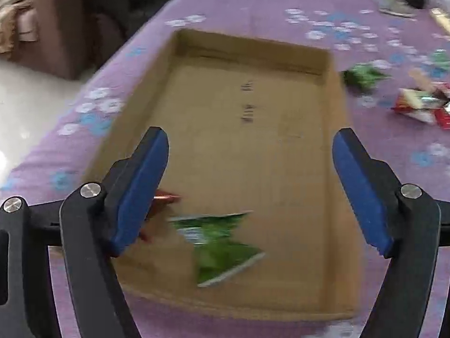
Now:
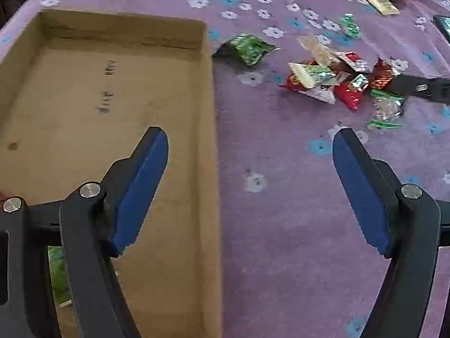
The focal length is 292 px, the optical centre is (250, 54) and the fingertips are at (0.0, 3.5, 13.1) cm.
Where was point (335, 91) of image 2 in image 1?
[436, 113]
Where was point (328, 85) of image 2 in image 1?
[430, 108]
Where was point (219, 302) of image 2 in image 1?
[351, 281]
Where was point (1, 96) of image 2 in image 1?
[145, 101]
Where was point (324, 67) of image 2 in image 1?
[427, 93]
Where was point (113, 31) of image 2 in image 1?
[244, 53]
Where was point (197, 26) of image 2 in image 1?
[322, 54]
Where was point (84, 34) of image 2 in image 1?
[216, 54]
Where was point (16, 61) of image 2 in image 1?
[156, 72]
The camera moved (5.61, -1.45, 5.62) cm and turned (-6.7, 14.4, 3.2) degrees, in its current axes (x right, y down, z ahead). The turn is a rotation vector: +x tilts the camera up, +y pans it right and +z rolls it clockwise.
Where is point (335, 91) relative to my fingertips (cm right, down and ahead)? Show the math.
Match in image 1: (436, 113)
Lens distortion: too large to triangulate
Estimated depth ≈ 31.4 cm
Right of the camera ≈ 9.5 cm
Down from the camera ≈ 4.0 cm
From the fingertips = (right, down, depth) - fingertips = (9.5, 4.0, 31.4) - (0.0, 3.5, 13.1) = (9.5, 0.5, 18.3) cm
Between the fingers? no
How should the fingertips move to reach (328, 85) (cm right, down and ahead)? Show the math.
Match in image 1: (430, 108)
Lens distortion: too large to triangulate
Estimated depth ≈ 30.1 cm
Right of the camera ≈ 8.2 cm
Down from the camera ≈ 3.2 cm
From the fingertips = (right, down, depth) - fingertips = (8.2, 3.2, 30.1) - (0.0, 3.5, 13.1) = (8.2, -0.3, 17.0) cm
Between the fingers? no
